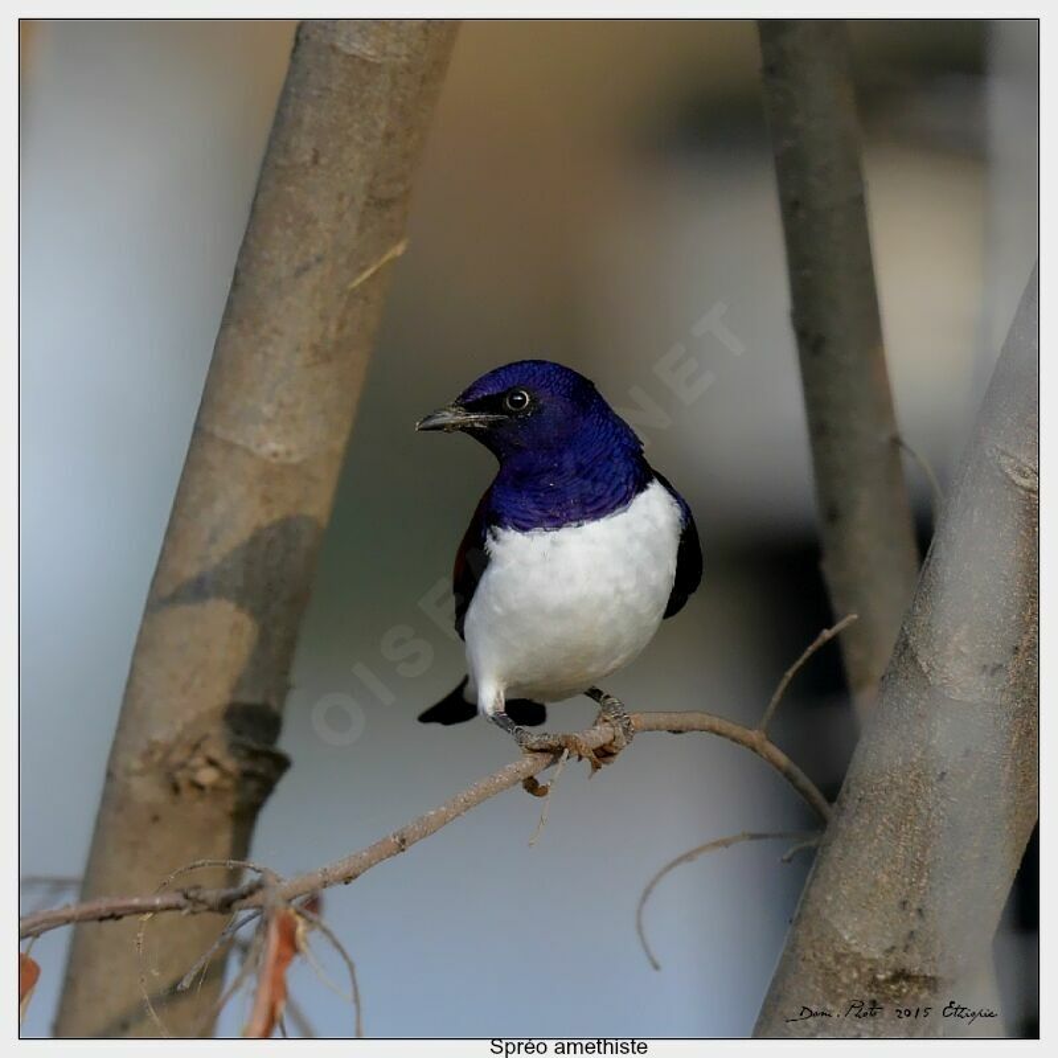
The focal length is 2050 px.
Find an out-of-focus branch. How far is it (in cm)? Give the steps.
Position in the image: (254, 496)
Edge pixels: (111, 1028), (381, 28)
Size in pixels = sqrt((381 - 111)^2 + (1028 - 28)^2) = 1036 px
Physical size ≈ 27.9 cm
Depth = focal length * physical size / size in pixels = 2050 * 27.9 / 1036 = 55.2 cm
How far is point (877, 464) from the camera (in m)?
0.585
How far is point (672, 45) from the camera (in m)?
0.556
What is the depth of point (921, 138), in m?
0.597
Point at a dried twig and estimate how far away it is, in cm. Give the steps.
Position in the image: (415, 831)
Edge pixels: (25, 936), (766, 738)
Size in pixels = sqrt((766 - 25)^2 + (936 - 738)^2) = 767 px
Physical size ≈ 16.8 cm
Depth = focal length * physical size / size in pixels = 2050 * 16.8 / 767 = 44.9 cm
